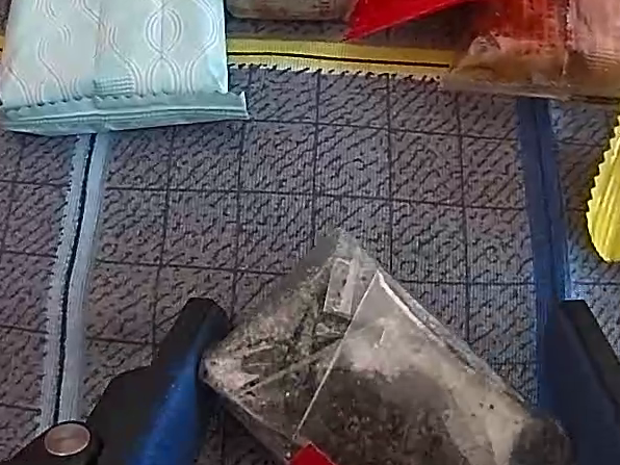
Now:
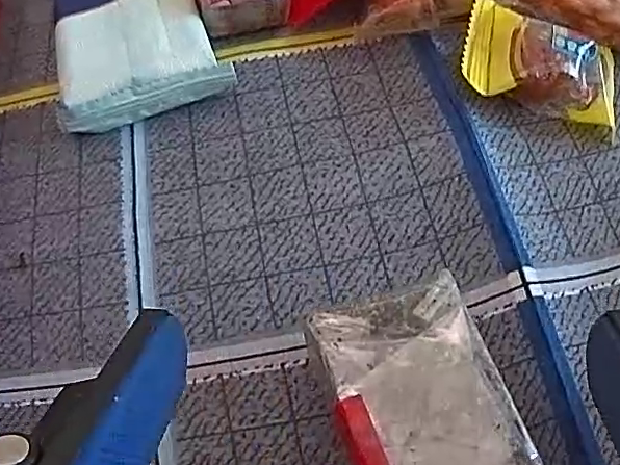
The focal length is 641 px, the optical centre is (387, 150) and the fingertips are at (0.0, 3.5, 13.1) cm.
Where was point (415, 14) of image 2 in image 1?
[538, 71]
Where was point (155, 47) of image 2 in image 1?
[139, 32]
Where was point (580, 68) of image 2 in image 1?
out of view
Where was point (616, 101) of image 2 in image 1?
out of view
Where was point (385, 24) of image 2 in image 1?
[490, 74]
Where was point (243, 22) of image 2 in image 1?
[282, 11]
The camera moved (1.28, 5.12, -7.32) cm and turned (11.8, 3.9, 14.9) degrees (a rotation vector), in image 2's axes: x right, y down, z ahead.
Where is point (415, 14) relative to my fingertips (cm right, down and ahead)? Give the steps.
Match in image 1: (538, 71)
Lens distortion: small
With the camera's turn undone = (538, 71) rotated by (-11.8, -3.9, -14.9) degrees = (484, 172)
Disparity in y = 172 - 14 = 158 px
Pixels from centre = 172 - 150 = 22 px
Depth = (focal length · move down - pixels from centre · move ahead) / disparity = (641 · 5.12 - 22 · (-7.32)) / 158 = (3281.92 - (-161.04)) / 158 = 3442.96 / 158 = 21.8 cm
Right of the camera = (x - centre x) · depth / focal length = (415 - 387) · 21.8 / 641 = 1.0 cm
Down from the camera = (y - centre y) · depth / focal length = (14 - 150) · 21.8 / 641 = -4.6 cm
Offset = (right, down, depth) - fingertips = (1.0, -4.6, 21.8) - (0.0, 3.5, 13.1) = (1.0, -8.1, 8.7) cm
Between the fingers? no
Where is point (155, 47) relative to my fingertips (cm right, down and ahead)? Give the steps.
Match in image 1: (139, 32)
Lens distortion: noticeable, but triangulation still works here
With the camera's turn undone = (139, 32) rotated by (-11.8, -3.9, -14.9) degrees = (84, 237)
Disparity in y = 237 - 47 = 190 px
Pixels from centre = 237 - 150 = 87 px
Depth = (focal length · move down - pixels from centre · move ahead) / disparity = (641 · 5.12 - 87 · (-7.32)) / 190 = (3281.92 - (-636.84)) / 190 = 3918.76 / 190 = 20.6 cm
Right of the camera ≈ -7.9 cm
Down from the camera ≈ -3.5 cm
Offset = (right, down, depth) - fingertips = (-7.9, -3.5, 20.6) - (0.0, 3.5, 13.1) = (-7.9, -7.0, 7.5) cm
Between the fingers? no
